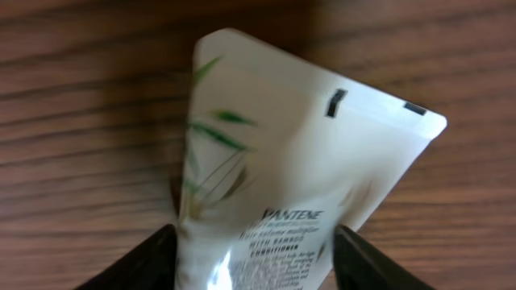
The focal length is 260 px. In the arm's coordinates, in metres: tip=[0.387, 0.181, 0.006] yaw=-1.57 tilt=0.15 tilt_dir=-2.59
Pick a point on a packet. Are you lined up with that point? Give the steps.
Packet: pixel (307, 142)
Where the gripper would land: (255, 239)
Error right in the image ~ 0.016 m
Error up in the image ~ 0.038 m
Image right, in the arm's axes = (cos(yaw), sin(yaw)) = (cos(-1.57), sin(-1.57)) = (0.001, -1.000)
Image up, in the arm's axes = (-sin(yaw), cos(yaw)) = (1.000, 0.001)
Move = error right * image right + error up * image up = 0.016 * (0.001, -1.000) + 0.038 * (1.000, 0.001) = (0.038, -0.016) m
Target = tip + move = (0.387, 0.181) + (0.038, -0.016) = (0.425, 0.165) m
Length of the move = sqrt(0.038**2 + (-0.016)**2) = 0.041 m
Lined up (within 0.02 m)? 0.041 >= 0.02, so no
